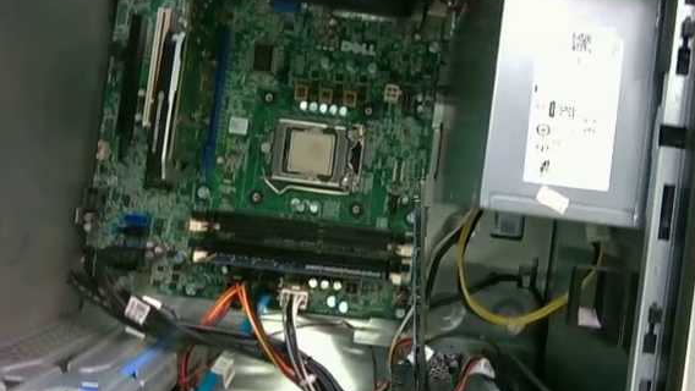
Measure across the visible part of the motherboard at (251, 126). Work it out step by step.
True span ≈ 24.6 cm
Edge pixels: (104, 102), (431, 156)
Span in pixels = sqrt((431 - 104)^2 + (156 - 102)^2) = 331 px
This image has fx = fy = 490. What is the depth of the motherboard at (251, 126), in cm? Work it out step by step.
Depth = focal length * true span / span in pixels = 490 * 24.6 / 331 = 36.4 cm
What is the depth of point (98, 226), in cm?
35.3
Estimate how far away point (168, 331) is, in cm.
29.2
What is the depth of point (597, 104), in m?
0.234
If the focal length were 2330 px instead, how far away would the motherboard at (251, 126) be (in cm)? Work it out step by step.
Depth = focal length * true span / span in pixels = 2330 * 24.6 / 331 = 173.2 cm
